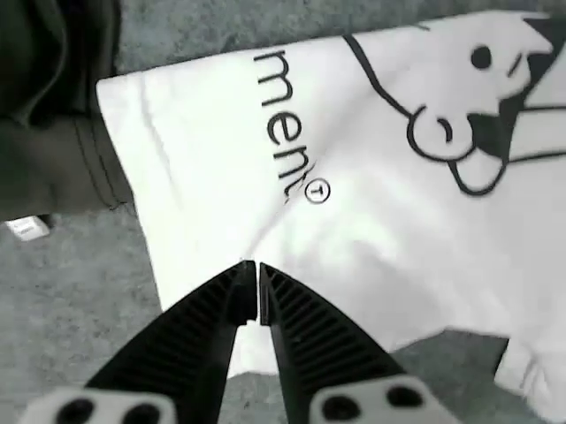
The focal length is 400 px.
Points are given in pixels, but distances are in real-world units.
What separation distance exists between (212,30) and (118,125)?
0.178 feet

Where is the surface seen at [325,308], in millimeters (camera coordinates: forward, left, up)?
(106, -14, -27)

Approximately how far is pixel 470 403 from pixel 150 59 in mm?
240

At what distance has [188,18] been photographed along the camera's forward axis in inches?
6.17

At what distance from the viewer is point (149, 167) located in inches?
6.87

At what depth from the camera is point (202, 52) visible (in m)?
0.16

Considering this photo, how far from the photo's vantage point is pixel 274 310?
10.9 cm

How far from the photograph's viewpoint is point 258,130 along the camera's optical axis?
16.6 cm

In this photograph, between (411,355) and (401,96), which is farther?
(411,355)

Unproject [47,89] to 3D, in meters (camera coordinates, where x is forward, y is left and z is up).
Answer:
(0.155, 0.086, 0.045)

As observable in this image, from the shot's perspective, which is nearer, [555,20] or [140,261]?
[555,20]

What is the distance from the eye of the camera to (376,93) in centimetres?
16.0

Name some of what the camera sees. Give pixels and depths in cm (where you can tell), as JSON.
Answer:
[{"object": "white shirt", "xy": [371, 222]}, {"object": "dark shirt", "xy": [53, 116], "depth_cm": 16.2}]

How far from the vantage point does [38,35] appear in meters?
0.15

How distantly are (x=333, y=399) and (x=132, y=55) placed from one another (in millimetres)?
147

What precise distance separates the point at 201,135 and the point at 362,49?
0.238 feet

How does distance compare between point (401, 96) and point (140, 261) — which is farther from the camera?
point (140, 261)

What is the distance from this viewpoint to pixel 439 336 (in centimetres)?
20.7
